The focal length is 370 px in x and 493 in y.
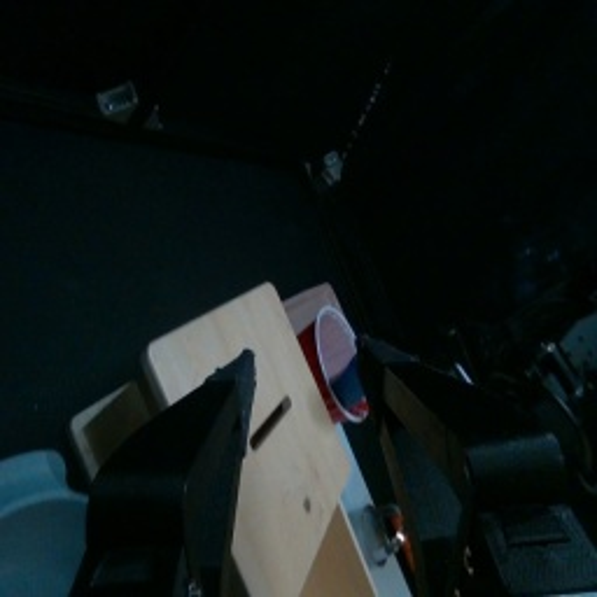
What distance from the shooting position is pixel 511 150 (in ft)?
1.987

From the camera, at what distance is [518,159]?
1.975 feet

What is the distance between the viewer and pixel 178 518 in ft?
0.194

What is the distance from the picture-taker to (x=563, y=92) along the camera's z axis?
56.6 cm

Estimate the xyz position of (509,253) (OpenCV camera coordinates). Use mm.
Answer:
(362, -60, 621)

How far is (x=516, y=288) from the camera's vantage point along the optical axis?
0.619 metres

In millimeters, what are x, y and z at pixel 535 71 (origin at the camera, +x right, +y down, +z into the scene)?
(381, -276, 579)

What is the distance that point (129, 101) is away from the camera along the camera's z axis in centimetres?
38.4

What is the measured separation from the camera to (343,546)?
1.080ft

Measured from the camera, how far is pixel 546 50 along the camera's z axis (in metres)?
0.570

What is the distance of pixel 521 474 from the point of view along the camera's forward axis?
0.196 ft
